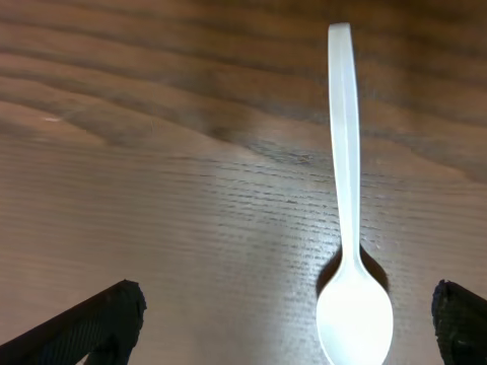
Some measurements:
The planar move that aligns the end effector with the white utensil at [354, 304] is 0.035 m to the right and 0.049 m down.
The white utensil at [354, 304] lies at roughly 0.157 m from the camera.
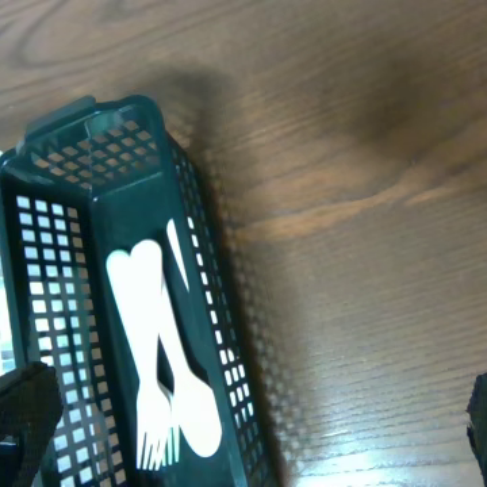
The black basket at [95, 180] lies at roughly 0.333 m from the camera.
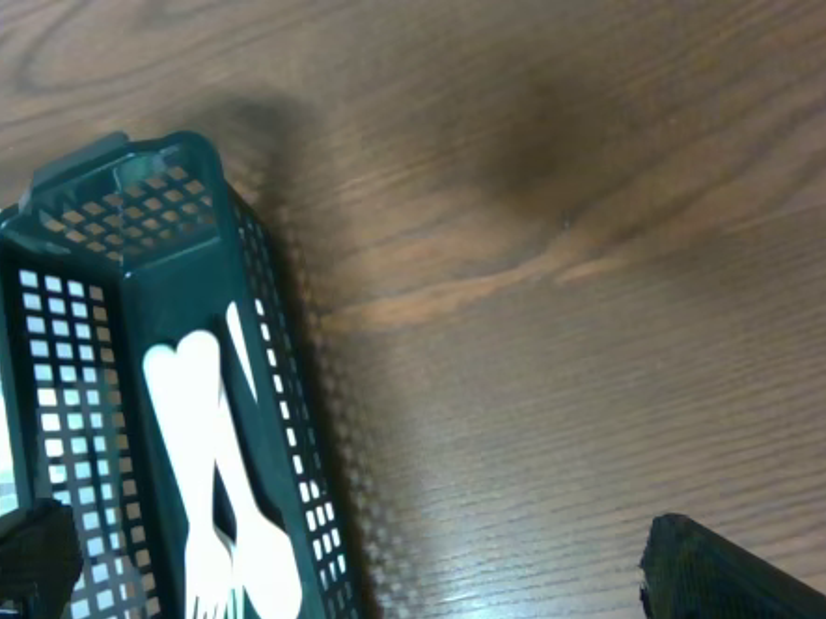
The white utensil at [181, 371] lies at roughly 0.326 m from the camera.
